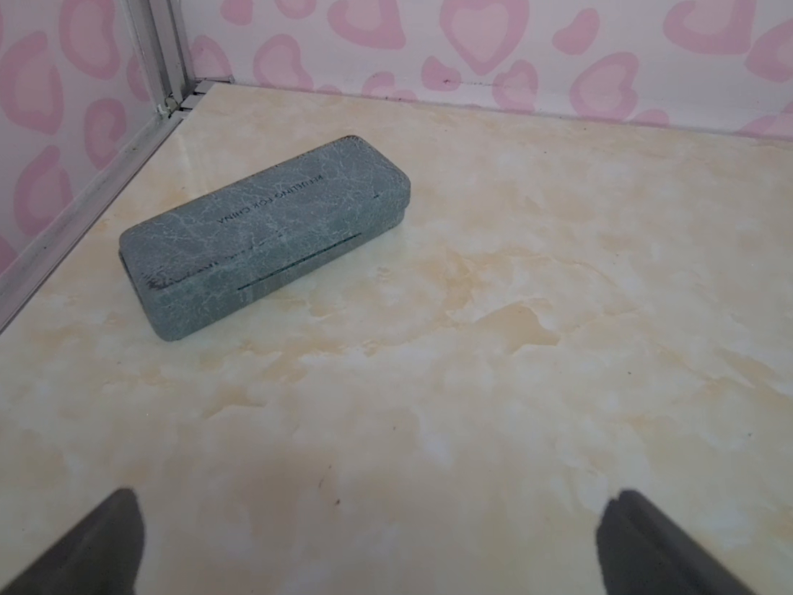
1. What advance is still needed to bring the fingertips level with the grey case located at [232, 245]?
The grey case located at [232, 245] is 16.0 centimetres ahead.
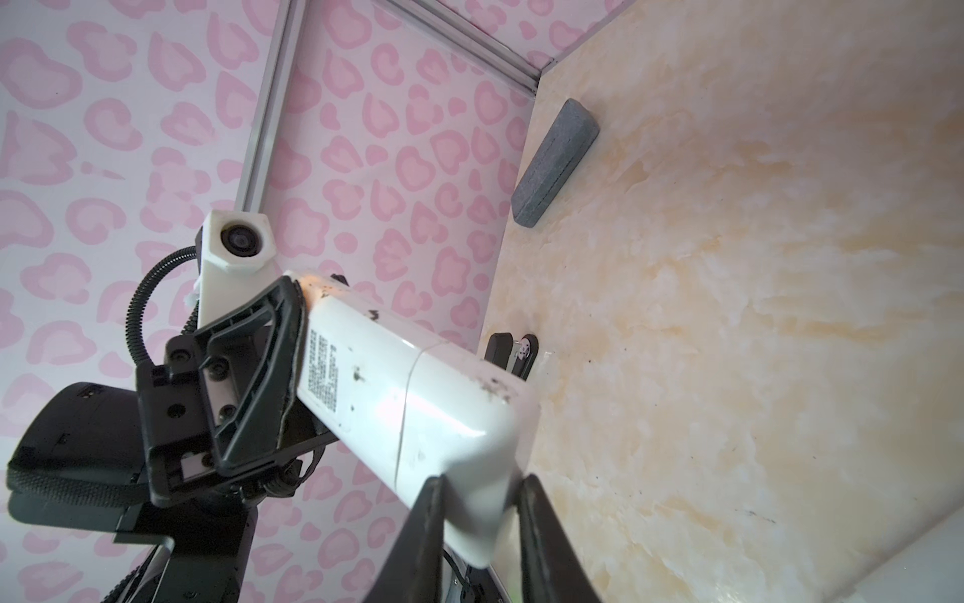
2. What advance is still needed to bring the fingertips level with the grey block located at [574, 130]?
The grey block located at [574, 130] is 40.7 centimetres ahead.
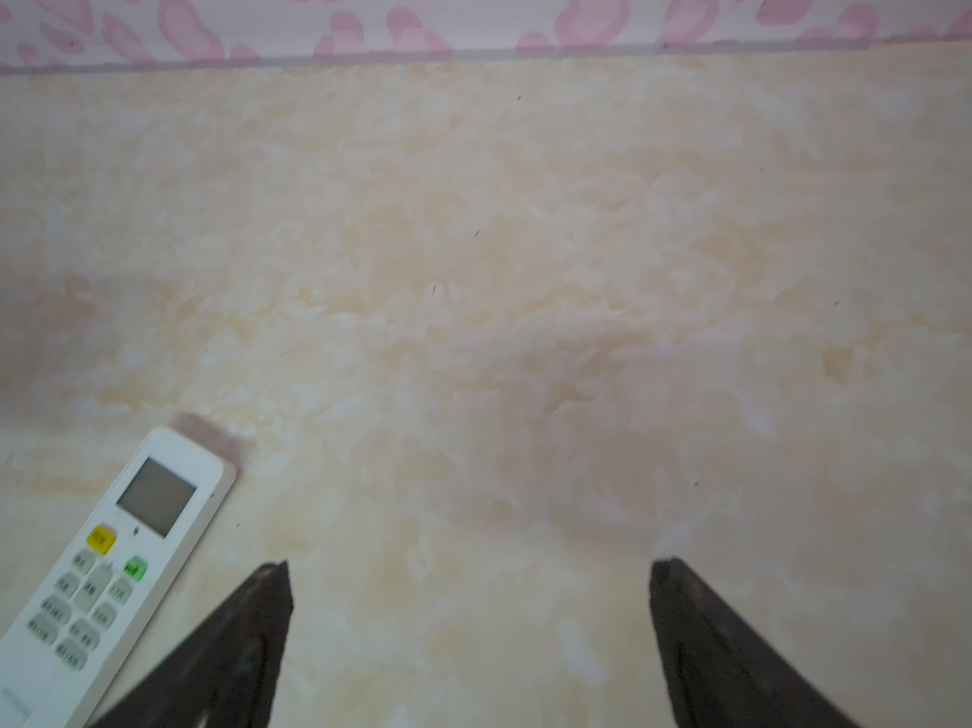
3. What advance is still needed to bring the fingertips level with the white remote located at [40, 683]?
The white remote located at [40, 683] is 5.3 centimetres ahead.
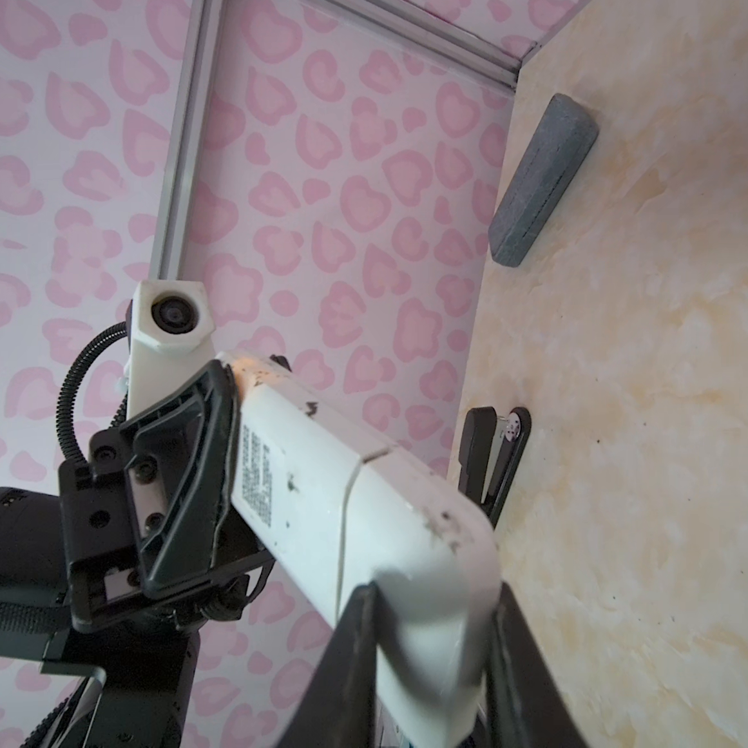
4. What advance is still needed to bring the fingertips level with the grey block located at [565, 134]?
The grey block located at [565, 134] is 39.5 centimetres ahead.
